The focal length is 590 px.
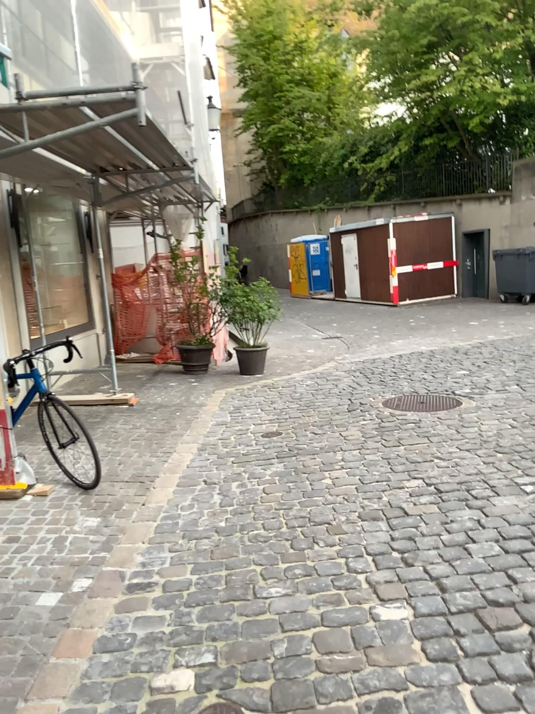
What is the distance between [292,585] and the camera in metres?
2.63

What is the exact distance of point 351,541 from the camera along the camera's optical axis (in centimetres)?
299

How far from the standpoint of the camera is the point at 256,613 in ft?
8.04

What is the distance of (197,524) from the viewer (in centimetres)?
330

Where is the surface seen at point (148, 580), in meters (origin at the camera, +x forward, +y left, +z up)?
(2.76, 0.56, -1.05)

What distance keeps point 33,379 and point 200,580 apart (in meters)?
1.86

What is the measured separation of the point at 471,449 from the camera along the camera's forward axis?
4168mm

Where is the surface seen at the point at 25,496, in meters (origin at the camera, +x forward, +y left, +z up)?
(3.72, 1.53, -0.89)

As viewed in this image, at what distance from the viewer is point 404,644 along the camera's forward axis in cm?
219

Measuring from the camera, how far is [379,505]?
11.1 ft

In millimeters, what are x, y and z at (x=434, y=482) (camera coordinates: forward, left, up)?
(3629, -1019, -782)

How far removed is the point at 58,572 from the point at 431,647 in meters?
1.75

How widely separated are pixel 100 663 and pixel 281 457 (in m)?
2.26

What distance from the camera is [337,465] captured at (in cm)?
405

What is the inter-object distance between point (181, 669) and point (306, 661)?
1.50 ft

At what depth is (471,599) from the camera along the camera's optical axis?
7.95 ft
